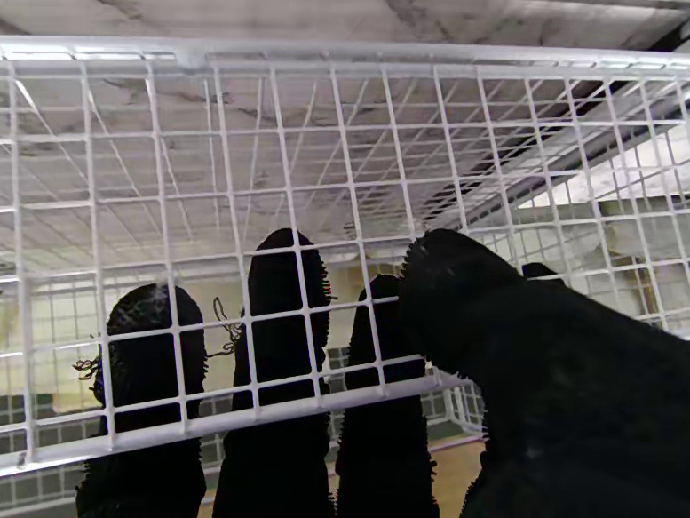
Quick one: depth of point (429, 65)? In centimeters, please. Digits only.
13.6
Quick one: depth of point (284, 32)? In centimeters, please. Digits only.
14.5
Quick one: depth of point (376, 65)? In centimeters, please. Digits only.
13.2
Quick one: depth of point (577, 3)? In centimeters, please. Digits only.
14.9
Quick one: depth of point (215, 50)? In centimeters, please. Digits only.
11.7
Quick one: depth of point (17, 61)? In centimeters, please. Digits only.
11.0
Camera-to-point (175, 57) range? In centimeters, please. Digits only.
11.7
